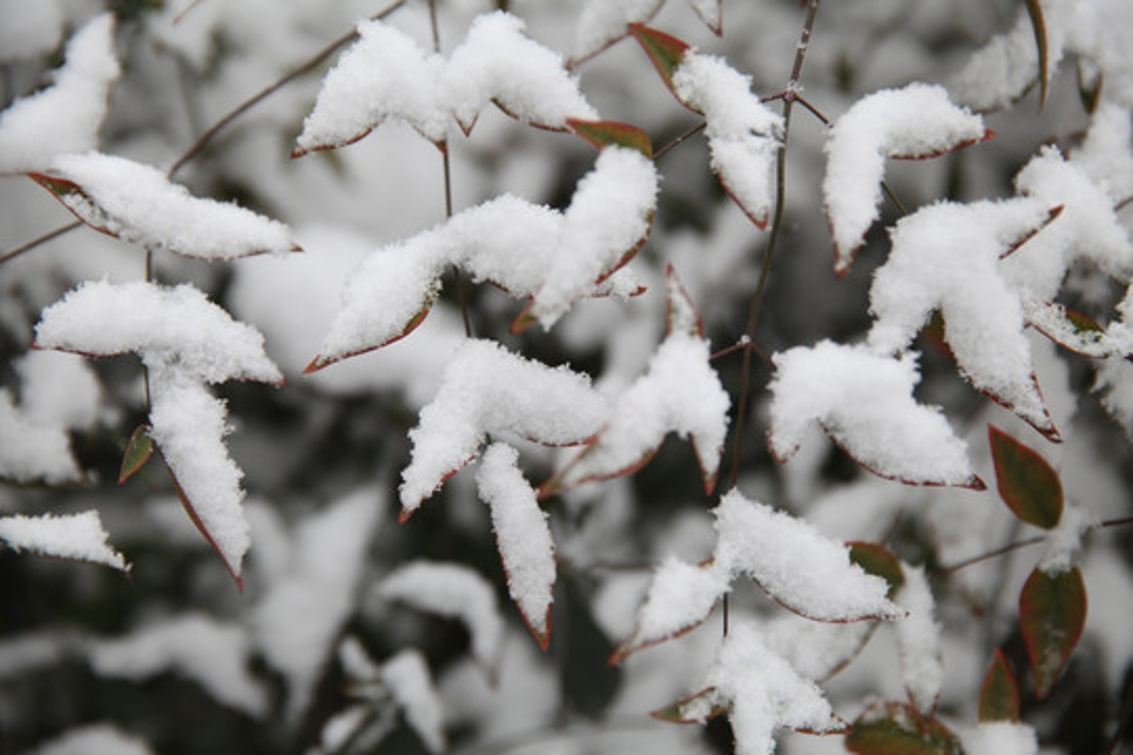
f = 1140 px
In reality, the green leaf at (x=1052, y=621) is 0.7 in wide.
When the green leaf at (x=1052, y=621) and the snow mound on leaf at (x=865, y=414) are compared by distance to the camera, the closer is the snow mound on leaf.
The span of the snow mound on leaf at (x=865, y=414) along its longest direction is 1.9 in.
